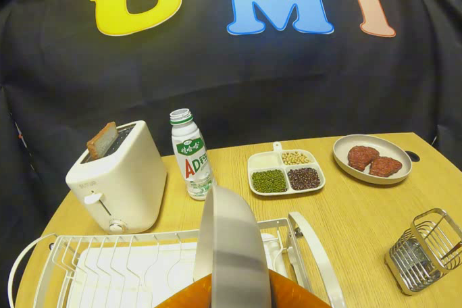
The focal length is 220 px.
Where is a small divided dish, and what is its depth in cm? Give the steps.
Position in the image: (264, 162)
Endpoints: (247, 171), (318, 164)
Apparent size = √((318 - 247)² + (171 - 164)²) = 71 px
Physical size ≈ 15.9 cm
Depth = focal length · physical size / apparent size = 220 · 15.9 / 71 = 49.3 cm
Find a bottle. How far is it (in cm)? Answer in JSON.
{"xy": [189, 146], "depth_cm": 36.4}
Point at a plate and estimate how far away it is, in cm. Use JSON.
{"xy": [354, 140], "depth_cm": 51.7}
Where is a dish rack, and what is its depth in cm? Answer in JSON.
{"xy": [123, 271], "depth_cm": 30.3}
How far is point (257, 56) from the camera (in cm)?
53.9
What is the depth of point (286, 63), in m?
0.562
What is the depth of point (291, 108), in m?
0.661
